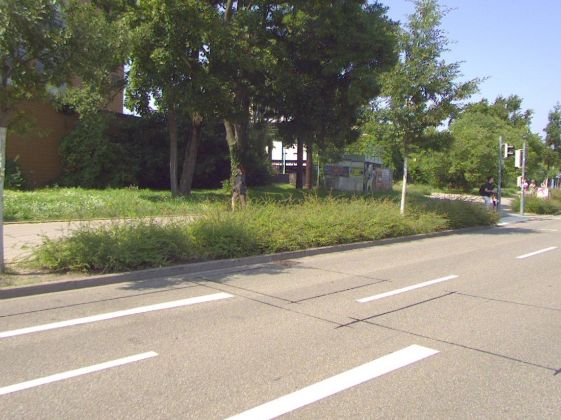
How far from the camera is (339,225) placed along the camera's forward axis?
11315 millimetres

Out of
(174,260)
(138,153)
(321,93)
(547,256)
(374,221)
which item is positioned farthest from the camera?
(138,153)

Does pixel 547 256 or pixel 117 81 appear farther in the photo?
pixel 117 81

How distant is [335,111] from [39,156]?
51.6ft

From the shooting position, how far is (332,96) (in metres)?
24.3

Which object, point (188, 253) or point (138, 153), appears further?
point (138, 153)

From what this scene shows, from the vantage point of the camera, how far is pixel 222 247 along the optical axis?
903cm

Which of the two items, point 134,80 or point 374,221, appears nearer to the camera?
point 374,221

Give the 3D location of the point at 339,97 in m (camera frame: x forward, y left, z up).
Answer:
(22.39, -2.67, 4.98)

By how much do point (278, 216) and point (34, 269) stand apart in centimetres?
568

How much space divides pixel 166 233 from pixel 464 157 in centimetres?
4467

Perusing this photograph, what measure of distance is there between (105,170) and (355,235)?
18923 millimetres

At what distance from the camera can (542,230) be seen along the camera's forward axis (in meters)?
16.7

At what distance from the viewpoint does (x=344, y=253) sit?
35.1 feet

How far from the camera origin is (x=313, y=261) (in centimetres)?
960

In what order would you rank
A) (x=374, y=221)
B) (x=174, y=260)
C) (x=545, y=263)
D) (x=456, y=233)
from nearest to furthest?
(x=174, y=260), (x=545, y=263), (x=374, y=221), (x=456, y=233)

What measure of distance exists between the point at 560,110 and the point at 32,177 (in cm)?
2978

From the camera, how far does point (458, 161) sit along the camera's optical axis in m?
48.4

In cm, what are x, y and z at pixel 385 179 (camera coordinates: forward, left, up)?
(3670, -766, 218)

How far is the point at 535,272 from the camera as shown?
884 cm

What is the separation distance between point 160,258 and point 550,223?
55.6ft

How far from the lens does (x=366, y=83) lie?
1972cm

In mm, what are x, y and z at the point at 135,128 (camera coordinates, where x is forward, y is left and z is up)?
(29695, 9113, 4901)
